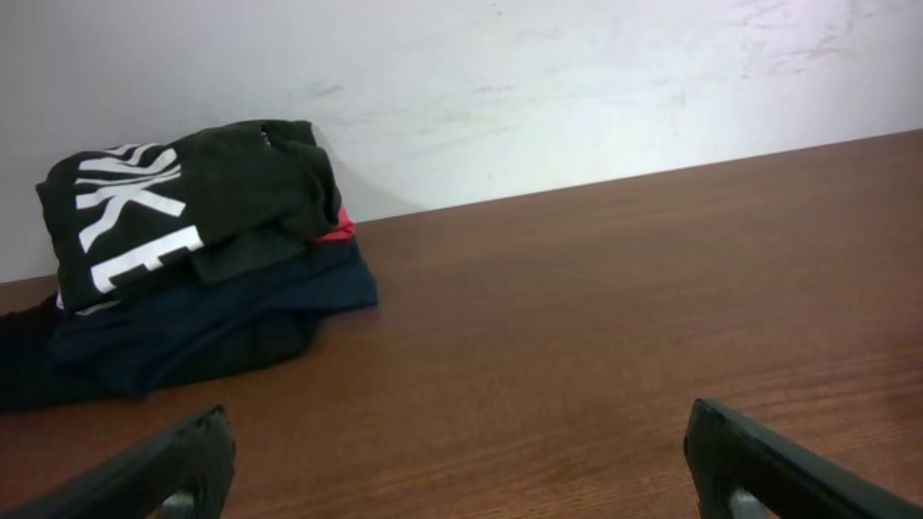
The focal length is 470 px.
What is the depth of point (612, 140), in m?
0.630
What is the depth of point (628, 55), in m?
0.580
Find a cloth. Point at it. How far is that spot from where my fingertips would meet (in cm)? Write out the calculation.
Where the fingertips would meet: at (458, 426), depth ≈ 9.5 cm
Cloth: at (146, 202), depth ≈ 37.4 cm
Ahead = object depth − fingertip depth = 37.4 − 9.5 = 27.9 cm
Right of the fingertips ≈ -25.4 cm
Down from the fingertips ≈ -8.0 cm
Distance = √(ahead² + right² + down²) = √(27.9² + (-25.4)² + (-8.0)²) = 38.6 cm
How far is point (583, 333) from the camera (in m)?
0.380
